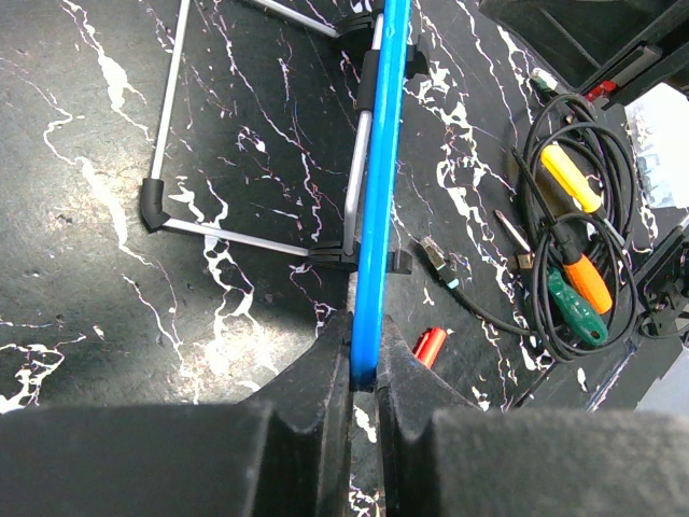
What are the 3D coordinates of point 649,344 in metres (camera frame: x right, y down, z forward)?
(0.348, 0.097, 0.506)

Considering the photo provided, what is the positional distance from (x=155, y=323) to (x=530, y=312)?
1.011 feet

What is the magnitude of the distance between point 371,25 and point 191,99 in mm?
127

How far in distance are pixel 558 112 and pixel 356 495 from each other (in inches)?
15.10

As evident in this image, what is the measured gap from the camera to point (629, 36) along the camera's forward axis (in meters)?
0.238

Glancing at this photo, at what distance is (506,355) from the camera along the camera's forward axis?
0.391 m

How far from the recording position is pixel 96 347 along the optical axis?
0.245 m

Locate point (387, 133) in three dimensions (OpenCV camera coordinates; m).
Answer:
(0.010, -0.028, 0.106)

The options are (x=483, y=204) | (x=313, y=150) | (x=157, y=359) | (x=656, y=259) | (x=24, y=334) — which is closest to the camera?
(x=24, y=334)

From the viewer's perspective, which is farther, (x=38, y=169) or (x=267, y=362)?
(x=267, y=362)

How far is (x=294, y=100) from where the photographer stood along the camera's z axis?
30.6cm

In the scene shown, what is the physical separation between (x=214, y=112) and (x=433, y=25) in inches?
7.78

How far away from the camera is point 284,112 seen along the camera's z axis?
0.302 m

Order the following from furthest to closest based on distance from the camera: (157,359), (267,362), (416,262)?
1. (416,262)
2. (267,362)
3. (157,359)

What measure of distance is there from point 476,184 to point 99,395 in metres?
0.303

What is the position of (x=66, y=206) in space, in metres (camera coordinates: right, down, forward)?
(-0.140, -0.026, 0.241)

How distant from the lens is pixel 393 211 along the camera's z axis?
340 mm

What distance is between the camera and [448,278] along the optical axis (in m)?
0.347

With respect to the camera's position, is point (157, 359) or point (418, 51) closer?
point (157, 359)

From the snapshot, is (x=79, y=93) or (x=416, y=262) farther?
(x=416, y=262)

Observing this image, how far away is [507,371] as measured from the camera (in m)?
0.392

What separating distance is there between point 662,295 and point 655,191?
0.121 metres

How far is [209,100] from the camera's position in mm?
279
